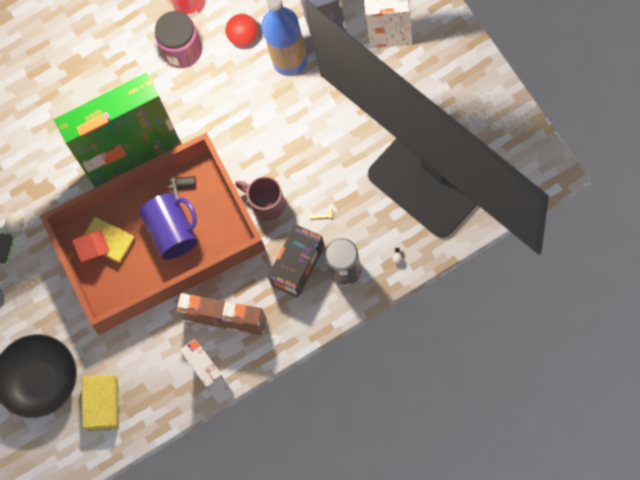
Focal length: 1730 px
Q1. Could you check if the can at pixel (x=343, y=261) is closer to the camera than 7 m? Return a boolean.
A1. true

Q2. The box at pixel (x=207, y=371) — depth (m)? No need to be exact.
A2. 3.3 m

Q3. Checking: how far is the mug at pixel (x=264, y=197) from my camera right now (m)? No need to be exact.
A3. 3.6 m

Q4. Say whether the sponge at pixel (x=100, y=402) is located less than 5.3 m from the camera that shot this. Return a boolean.
A4. true

Q5. Let me know the depth of pixel (x=208, y=298). (in m) No need to be exact.
A5. 3.4 m

Q6. What depth would a depth sensor at the camera report for pixel (x=396, y=5) (m)? No need to be exact.
A6. 3.5 m

